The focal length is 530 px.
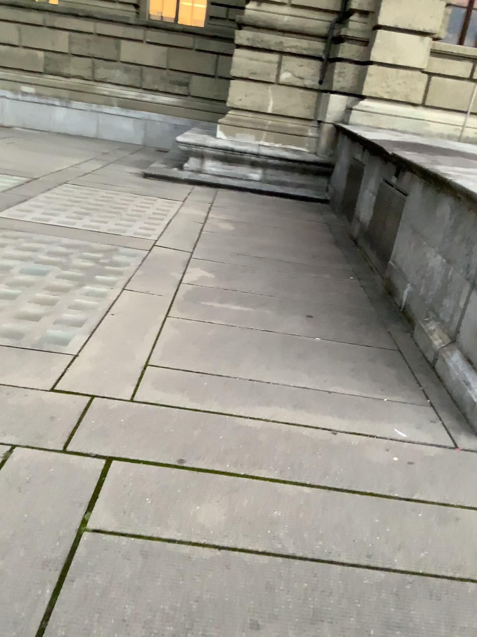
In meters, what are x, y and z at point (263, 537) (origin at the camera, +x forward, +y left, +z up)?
(1.97, -0.10, -0.84)

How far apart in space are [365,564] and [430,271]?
2619mm

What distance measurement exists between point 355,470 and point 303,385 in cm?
76

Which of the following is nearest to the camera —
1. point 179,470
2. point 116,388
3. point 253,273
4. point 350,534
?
point 350,534

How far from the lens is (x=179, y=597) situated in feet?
5.52

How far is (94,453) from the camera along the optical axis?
2.27 meters

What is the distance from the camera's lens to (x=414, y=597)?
182 centimetres

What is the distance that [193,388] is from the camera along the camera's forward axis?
288cm

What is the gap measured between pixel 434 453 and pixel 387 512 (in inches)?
22.9

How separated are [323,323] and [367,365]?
645 millimetres

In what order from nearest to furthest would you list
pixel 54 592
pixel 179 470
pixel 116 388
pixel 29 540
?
pixel 54 592
pixel 29 540
pixel 179 470
pixel 116 388

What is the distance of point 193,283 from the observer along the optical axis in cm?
441

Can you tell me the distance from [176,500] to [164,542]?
0.72ft

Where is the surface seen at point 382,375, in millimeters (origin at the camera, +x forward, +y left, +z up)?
(3359, -925, -409)

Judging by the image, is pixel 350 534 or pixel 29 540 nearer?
pixel 29 540

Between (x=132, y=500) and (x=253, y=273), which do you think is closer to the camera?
(x=132, y=500)

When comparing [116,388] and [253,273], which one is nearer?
[116,388]

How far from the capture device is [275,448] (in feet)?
8.16

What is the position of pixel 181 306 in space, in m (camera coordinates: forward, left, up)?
(3.93, 0.42, 0.04)

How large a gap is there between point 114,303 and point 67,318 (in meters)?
0.42

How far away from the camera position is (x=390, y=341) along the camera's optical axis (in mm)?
3924

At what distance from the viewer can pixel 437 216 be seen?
3.99m

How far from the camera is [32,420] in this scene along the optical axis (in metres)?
2.41
